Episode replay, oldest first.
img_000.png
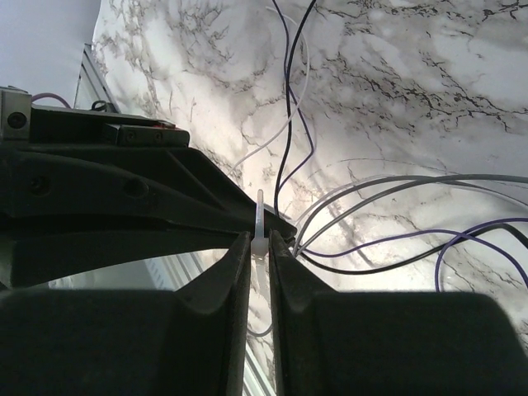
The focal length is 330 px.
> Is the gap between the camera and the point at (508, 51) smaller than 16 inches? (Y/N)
Y
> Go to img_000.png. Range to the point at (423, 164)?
Estimated at 7.8 inches.
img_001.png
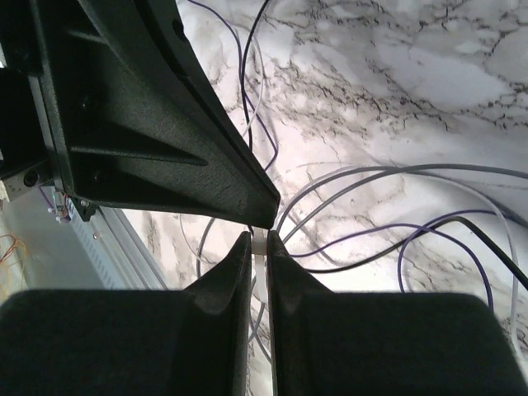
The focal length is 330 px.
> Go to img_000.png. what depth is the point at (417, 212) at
About 7.9 inches.
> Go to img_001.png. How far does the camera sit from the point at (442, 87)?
Roughly 7.2 inches.
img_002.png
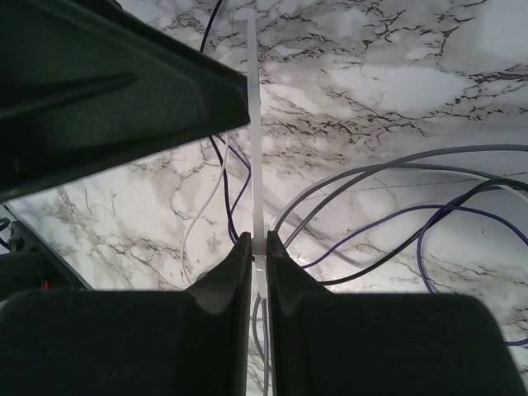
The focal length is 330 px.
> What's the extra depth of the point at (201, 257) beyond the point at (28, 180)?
by 7.3 inches
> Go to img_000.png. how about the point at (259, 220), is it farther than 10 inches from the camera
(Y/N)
N
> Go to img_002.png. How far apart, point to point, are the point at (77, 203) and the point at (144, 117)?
Roughly 13.9 inches in a straight line.
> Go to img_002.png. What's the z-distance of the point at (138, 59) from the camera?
Somewhere near 3.7 inches.
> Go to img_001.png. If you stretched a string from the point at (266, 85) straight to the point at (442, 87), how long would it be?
Close to 5.1 inches.
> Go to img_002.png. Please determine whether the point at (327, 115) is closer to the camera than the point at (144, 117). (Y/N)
N
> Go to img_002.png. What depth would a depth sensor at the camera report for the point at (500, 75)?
About 6.1 inches from the camera.
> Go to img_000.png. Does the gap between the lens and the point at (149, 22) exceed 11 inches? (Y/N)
Y
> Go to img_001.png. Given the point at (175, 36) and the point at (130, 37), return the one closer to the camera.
It's the point at (130, 37).
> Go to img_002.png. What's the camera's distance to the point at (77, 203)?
15.6 inches or so.
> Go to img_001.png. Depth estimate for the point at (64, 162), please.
Depth: 4.7 inches.
